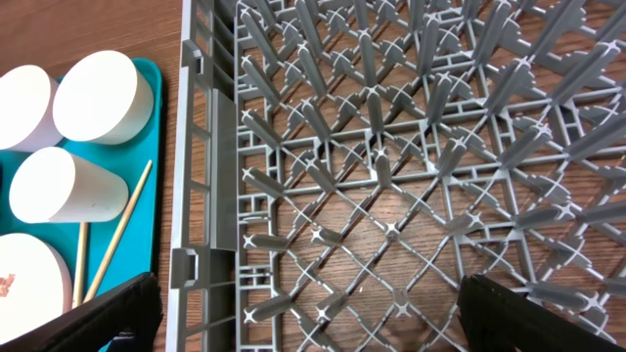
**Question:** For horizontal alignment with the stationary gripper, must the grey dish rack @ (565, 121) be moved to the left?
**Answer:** Yep

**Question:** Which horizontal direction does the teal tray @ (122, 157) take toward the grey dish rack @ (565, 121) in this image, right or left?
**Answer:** Right

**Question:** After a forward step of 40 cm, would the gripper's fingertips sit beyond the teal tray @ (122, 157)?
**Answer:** Yep

